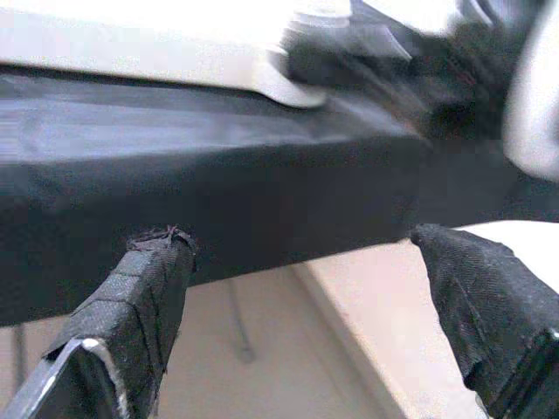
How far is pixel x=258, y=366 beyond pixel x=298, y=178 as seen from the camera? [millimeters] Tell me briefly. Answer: About 582mm.
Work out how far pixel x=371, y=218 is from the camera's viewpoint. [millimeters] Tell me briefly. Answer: The camera is 279mm from pixel x=371, y=218.
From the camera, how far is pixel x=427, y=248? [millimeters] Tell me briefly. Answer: Close to 97mm.
